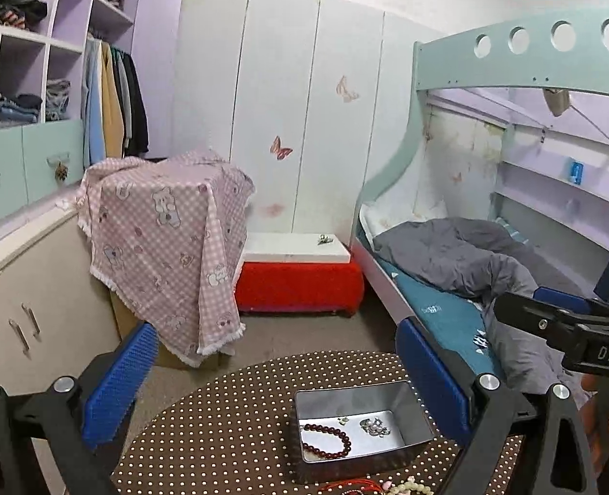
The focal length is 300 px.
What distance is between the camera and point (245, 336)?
4.735 ft

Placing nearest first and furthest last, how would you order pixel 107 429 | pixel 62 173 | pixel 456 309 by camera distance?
pixel 107 429 → pixel 62 173 → pixel 456 309

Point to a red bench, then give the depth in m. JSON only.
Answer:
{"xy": [299, 282], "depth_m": 1.521}

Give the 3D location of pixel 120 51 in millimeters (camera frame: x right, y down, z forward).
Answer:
(-806, -881, 931)

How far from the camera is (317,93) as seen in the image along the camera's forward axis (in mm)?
1484

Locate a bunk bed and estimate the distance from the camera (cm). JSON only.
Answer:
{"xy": [444, 253], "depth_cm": 136.5}

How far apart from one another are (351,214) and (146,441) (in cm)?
168.1

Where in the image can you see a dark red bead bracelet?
(326, 439)

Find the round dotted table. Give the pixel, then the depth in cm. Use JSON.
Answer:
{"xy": [203, 446], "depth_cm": 27.2}

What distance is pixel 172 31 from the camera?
1119 mm

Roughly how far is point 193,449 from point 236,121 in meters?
1.527

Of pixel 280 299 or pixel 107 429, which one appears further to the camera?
pixel 280 299

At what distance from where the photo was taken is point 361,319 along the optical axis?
169.4 cm

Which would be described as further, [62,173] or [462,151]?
[462,151]

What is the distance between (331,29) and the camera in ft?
4.386

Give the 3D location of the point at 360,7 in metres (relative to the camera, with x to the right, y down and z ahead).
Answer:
(0.365, -1.377, 1.294)

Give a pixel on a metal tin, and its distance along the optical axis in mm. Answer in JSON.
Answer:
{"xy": [417, 415], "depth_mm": 286}

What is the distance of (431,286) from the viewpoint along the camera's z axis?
1.253m

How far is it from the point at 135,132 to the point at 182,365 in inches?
43.22

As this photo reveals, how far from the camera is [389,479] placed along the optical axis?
25.5 cm

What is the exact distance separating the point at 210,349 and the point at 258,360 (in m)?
0.414

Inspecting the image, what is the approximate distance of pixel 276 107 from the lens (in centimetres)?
147.9

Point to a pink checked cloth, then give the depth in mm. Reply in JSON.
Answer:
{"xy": [169, 239], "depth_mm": 913}
